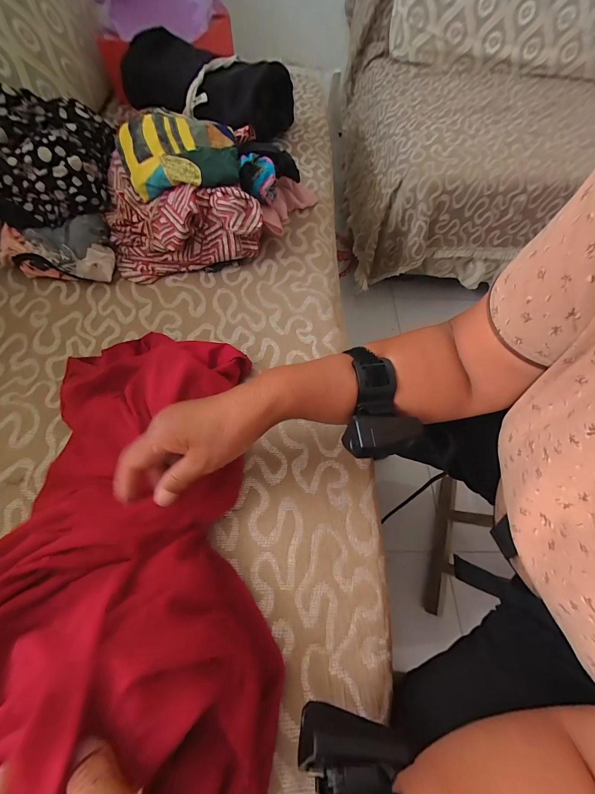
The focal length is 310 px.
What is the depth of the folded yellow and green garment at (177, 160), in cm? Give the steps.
Edge pixels: (120, 156), (238, 156)
True size ≈ 16.5 cm
Apparent size = 238 − 120 = 118 px
Depth = focal length × true size / apparent size = 310 × 16.5 / 118 = 43.3 cm
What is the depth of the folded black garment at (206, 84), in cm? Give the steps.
Edge pixels: (121, 61), (294, 106)
True size ≈ 31.3 cm
Apparent size = √((294 − 121)² + (106 − 61)²) = 179 px
Depth = focal length × true size / apparent size = 310 × 31.3 / 179 = 54.2 cm
